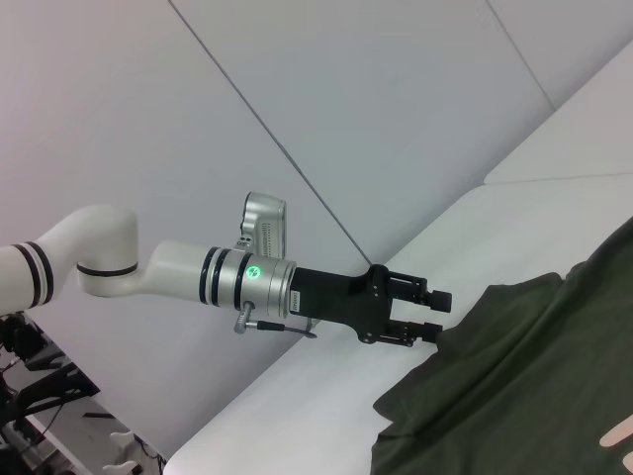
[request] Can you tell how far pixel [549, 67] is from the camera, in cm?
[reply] The depth is 97.0 centimetres.
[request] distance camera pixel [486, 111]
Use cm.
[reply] Around 94.7 centimetres.
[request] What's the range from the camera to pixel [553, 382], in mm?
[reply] It's 424 millimetres away.
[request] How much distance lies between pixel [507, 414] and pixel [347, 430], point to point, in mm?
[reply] I'd say 191 millimetres.
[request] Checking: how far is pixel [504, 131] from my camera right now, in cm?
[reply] The camera is 95.9 centimetres from pixel [504, 131].
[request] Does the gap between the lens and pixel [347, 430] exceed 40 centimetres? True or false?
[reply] True
